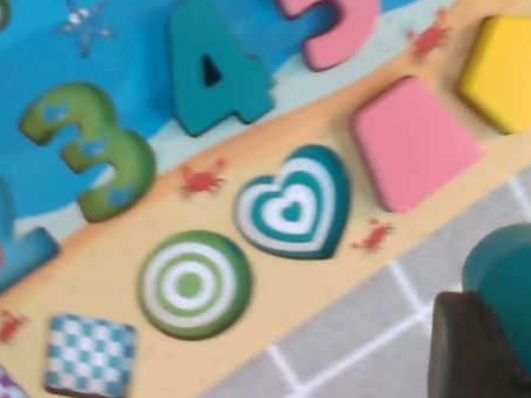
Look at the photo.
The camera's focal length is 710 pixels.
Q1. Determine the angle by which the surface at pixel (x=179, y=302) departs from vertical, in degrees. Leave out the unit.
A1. 88

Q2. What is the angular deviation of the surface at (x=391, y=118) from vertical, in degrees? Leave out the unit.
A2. 86

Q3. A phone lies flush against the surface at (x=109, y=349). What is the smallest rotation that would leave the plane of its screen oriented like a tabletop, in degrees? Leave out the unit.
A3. 2

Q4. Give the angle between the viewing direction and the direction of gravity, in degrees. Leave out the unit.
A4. 13

